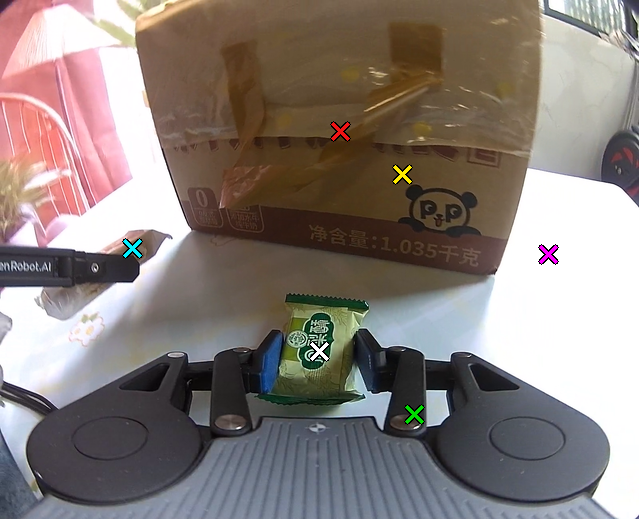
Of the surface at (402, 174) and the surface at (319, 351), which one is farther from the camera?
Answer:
the surface at (402, 174)
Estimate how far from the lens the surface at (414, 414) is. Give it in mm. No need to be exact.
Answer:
Looks like 60 mm.
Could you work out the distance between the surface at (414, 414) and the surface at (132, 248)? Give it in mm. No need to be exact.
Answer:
That's roughly 202 mm.
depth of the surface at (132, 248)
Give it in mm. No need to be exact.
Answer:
It's about 183 mm away.
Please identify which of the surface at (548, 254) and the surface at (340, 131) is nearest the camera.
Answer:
The surface at (340, 131) is closest.
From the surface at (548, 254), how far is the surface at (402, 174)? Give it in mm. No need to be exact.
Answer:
Looks like 161 mm.
